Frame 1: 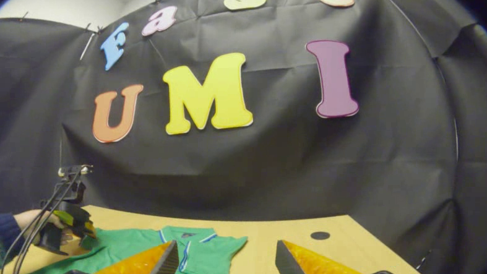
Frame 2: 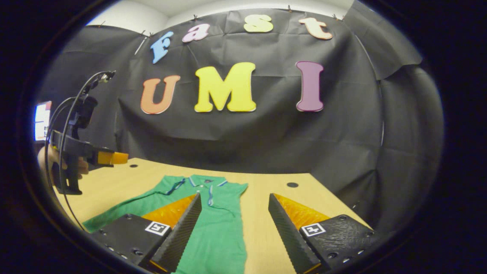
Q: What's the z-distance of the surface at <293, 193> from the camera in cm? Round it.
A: 47 cm.
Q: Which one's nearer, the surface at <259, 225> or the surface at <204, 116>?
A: The surface at <259, 225>.
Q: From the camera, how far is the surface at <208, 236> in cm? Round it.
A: 24 cm.
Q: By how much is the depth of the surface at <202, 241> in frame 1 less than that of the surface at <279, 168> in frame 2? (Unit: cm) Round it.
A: 28 cm.
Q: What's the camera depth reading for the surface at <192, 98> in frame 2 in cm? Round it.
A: 74 cm.
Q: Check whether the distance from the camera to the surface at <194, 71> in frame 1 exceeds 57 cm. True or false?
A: True.
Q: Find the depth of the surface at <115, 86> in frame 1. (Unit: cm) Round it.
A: 83 cm.
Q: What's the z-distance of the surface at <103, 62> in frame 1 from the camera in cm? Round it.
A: 89 cm.
